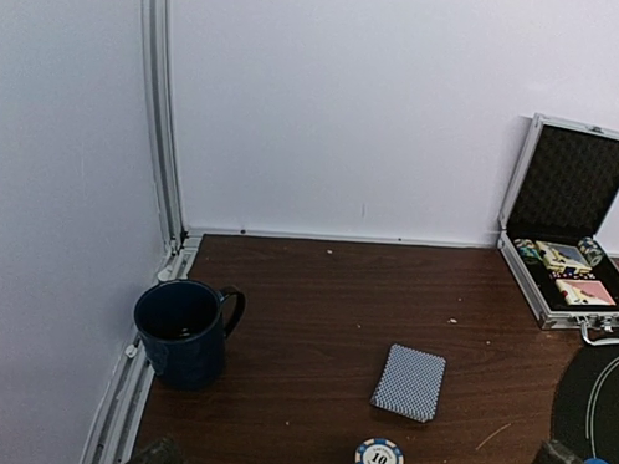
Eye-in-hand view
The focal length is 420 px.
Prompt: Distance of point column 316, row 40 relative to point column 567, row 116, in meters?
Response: That's roughly 0.408 m.

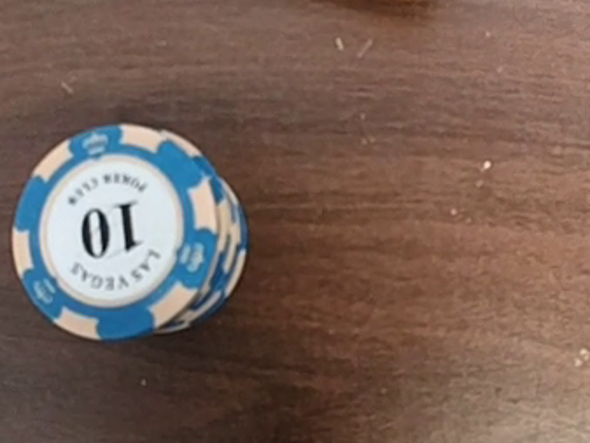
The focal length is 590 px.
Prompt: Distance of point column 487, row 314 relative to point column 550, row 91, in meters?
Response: That's roughly 0.057 m.

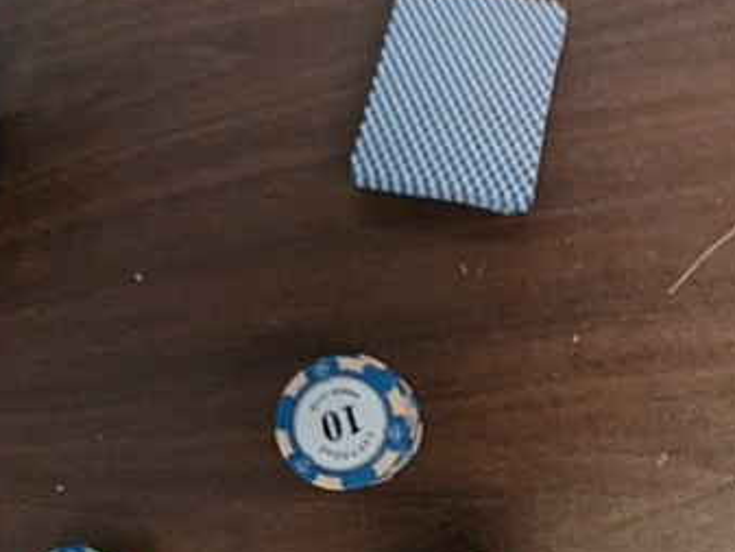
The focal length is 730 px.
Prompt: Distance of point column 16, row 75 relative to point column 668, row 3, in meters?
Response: That's roughly 0.293 m.

